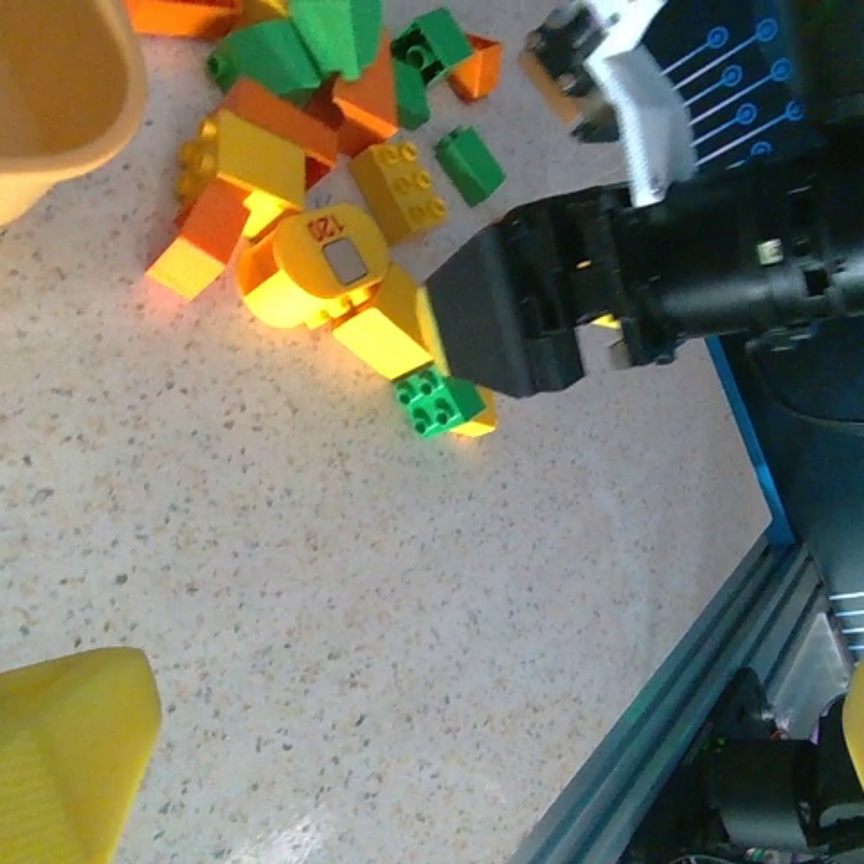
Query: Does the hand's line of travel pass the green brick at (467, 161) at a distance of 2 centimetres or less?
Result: No.
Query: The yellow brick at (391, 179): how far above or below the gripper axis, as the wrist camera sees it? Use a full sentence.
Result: Viewed through the wrist-mounted camera, the yellow brick at (391, 179) is displaced vertically from the gripper's boresight by 2.5 centimetres up.
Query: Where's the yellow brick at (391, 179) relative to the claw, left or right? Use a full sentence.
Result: To center on the yellow brick at (391, 179), the arm must translate left.
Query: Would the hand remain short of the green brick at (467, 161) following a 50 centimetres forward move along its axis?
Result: No.
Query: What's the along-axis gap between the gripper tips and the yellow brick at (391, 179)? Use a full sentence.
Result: The forward offset of the yellow brick at (391, 179) from the gripper's fingertips along the gripper's axis is 30.9 centimetres.
